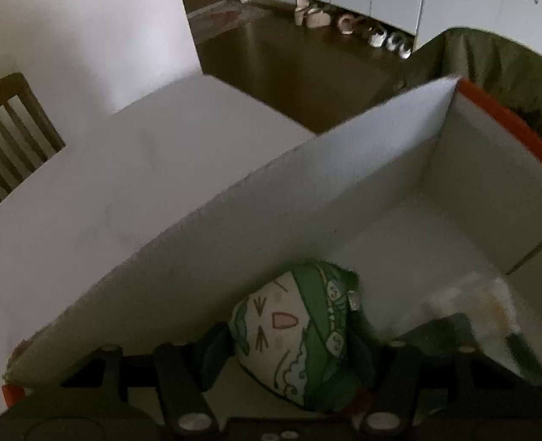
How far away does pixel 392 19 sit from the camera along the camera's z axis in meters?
1.47

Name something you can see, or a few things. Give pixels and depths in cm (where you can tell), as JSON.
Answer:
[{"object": "white cardboard box", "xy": [319, 177], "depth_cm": 14.1}, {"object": "wooden chair", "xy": [2, 132]}, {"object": "white table", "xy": [134, 160], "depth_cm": 28.5}, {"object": "green seat", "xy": [532, 100], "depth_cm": 32.7}]

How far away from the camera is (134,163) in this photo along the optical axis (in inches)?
11.18

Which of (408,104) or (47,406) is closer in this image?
(47,406)

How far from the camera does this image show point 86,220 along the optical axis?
0.840 feet

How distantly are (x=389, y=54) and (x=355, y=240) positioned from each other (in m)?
1.88

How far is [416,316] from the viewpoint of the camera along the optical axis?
151mm

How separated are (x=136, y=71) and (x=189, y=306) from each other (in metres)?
1.04

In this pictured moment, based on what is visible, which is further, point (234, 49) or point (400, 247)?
point (234, 49)

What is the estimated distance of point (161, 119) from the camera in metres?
0.31

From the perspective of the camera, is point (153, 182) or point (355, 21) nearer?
point (153, 182)

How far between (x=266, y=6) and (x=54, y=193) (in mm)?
2518

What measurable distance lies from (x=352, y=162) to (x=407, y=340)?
0.10 m

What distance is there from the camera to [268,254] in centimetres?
15.9

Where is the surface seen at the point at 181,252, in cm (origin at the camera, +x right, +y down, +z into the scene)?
(-3.4, 1.2, 11.7)

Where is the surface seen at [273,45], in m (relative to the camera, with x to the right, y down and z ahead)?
(0.003, -1.106, 1.797)

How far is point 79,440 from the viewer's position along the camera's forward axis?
1.65 inches

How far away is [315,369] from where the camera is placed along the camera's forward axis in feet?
0.40
